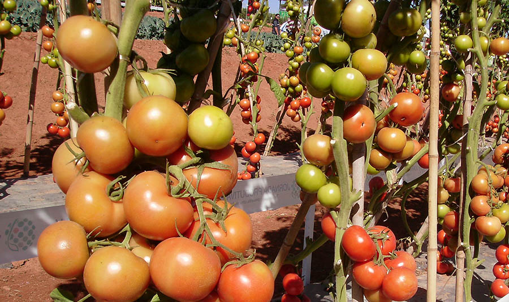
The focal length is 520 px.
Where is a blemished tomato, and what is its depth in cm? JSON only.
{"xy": [155, 207], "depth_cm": 56.2}
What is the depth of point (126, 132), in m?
0.599
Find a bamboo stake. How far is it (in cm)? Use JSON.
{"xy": [33, 94], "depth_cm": 261.7}
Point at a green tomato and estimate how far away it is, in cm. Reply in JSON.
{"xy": [210, 128], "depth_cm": 59.7}
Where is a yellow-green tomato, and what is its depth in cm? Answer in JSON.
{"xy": [149, 87], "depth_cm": 63.1}
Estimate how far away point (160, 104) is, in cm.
58.0
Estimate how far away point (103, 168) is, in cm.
58.9
